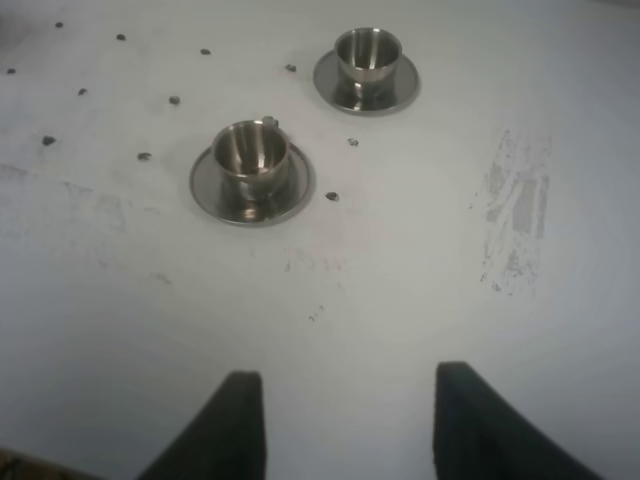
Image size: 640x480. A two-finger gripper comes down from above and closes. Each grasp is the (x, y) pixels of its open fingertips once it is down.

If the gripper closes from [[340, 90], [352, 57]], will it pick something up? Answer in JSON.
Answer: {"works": false, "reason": "finger_hits_object"}

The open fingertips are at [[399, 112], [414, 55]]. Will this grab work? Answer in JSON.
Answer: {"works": false, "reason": "slips"}

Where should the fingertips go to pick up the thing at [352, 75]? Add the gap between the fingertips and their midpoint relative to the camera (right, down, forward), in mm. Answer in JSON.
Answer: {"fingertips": [[323, 92], [404, 59]], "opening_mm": 87, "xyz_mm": [38, -149, 548]}

